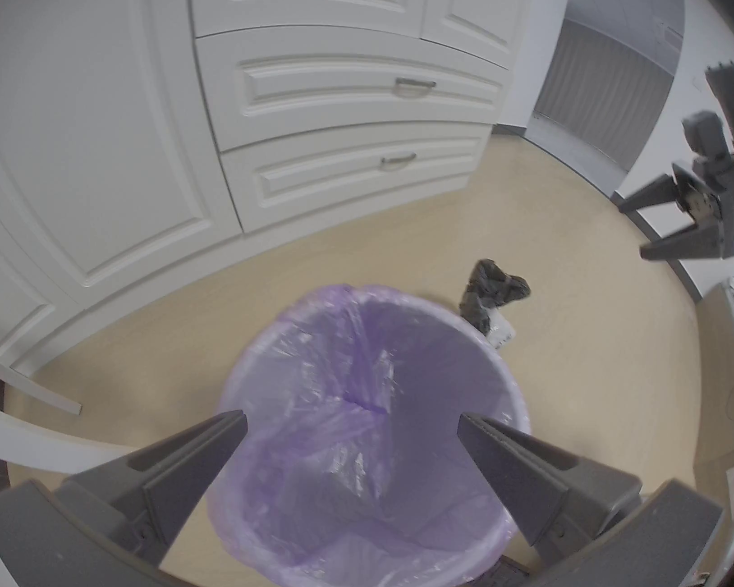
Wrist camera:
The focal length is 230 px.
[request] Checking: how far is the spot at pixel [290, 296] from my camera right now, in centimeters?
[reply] 47 cm
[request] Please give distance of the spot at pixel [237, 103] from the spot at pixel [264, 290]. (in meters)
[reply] 0.35 m
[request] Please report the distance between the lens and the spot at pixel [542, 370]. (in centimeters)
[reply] 43 cm
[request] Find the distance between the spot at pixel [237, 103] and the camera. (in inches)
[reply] 10 in
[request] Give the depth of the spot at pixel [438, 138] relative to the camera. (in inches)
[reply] 22 in
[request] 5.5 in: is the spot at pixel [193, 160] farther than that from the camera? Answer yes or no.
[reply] yes
